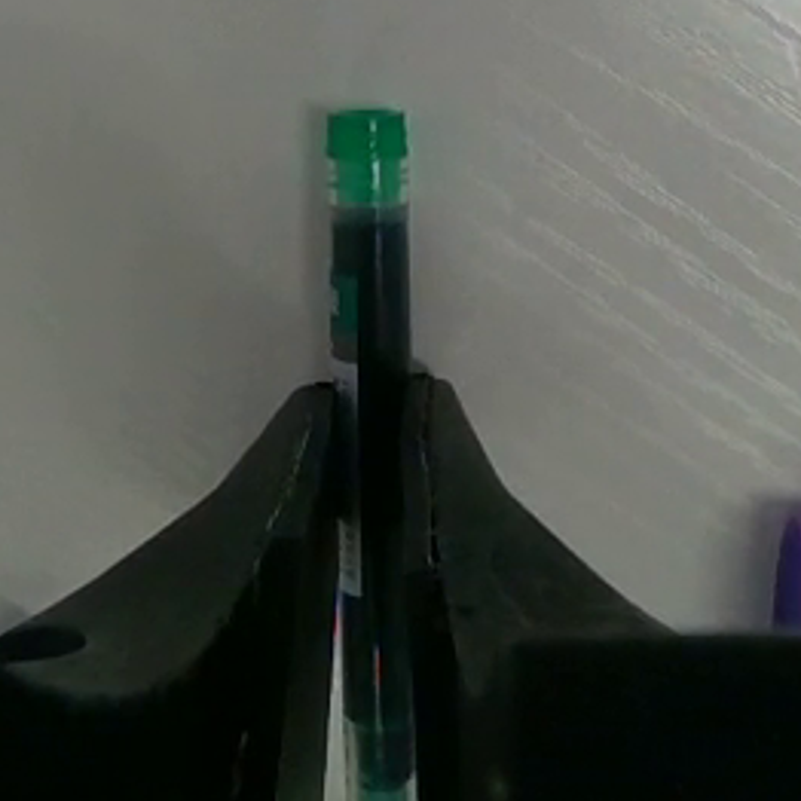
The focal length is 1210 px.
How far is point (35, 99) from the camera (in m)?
0.145
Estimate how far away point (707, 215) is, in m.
0.145
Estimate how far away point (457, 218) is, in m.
0.146
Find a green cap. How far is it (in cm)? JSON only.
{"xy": [362, 136], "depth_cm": 14.2}
